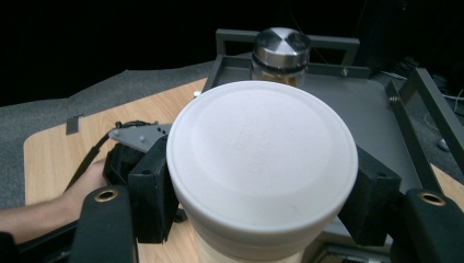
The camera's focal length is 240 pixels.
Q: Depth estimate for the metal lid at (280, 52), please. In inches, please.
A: Around 8.9 in
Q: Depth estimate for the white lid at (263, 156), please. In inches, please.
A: Around 2.7 in
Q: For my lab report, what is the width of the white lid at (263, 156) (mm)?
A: Around 54 mm
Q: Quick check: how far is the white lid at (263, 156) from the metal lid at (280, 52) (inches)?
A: Around 7.2 in
